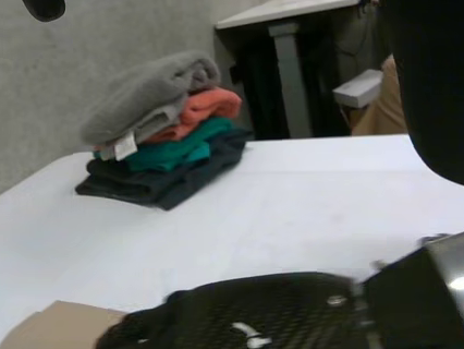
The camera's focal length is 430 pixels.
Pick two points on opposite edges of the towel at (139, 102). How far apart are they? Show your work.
Actual size ~ 23.2 cm
Opposite edges: (81, 134), (214, 63)
Size in pixels = sqrt((214 - 81)**2 + (134 - 63)**2) = 151 px
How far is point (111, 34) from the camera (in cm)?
118.4
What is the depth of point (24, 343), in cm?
40.3
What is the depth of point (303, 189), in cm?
58.0
